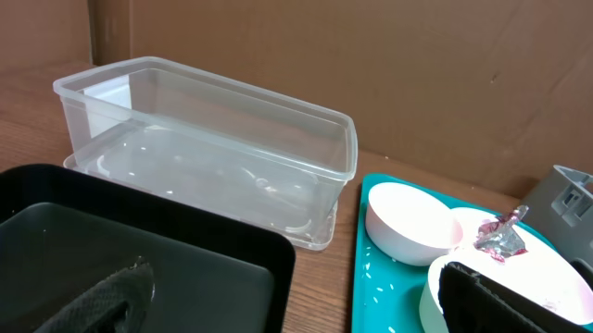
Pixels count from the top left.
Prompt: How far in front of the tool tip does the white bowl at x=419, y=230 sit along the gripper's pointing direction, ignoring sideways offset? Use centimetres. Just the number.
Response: 24.0

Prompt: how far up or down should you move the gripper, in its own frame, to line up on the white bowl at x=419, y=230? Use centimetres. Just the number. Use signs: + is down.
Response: 17.0

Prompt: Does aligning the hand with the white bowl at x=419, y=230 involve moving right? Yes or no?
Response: Yes.

